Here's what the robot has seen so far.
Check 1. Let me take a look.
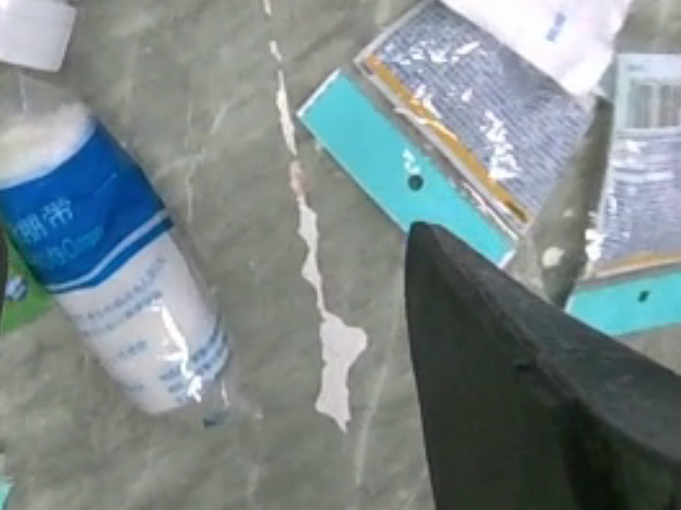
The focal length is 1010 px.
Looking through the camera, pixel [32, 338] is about 27.1 cm away.
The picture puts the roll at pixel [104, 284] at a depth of 24.2 cm.
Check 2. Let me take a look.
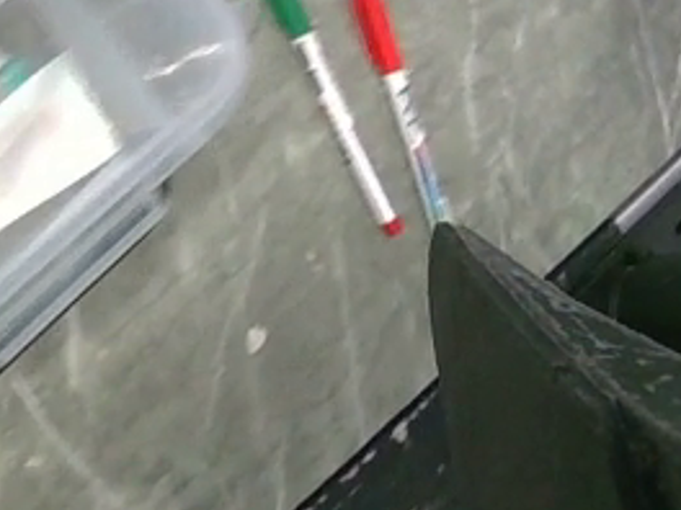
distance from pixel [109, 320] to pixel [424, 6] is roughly 21.2 cm
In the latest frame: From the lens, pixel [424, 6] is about 47.8 cm away.
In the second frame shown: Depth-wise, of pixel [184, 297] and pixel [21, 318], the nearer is pixel [21, 318].
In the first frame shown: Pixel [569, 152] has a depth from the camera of 31.3 cm.
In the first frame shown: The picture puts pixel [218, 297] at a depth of 29.2 cm.
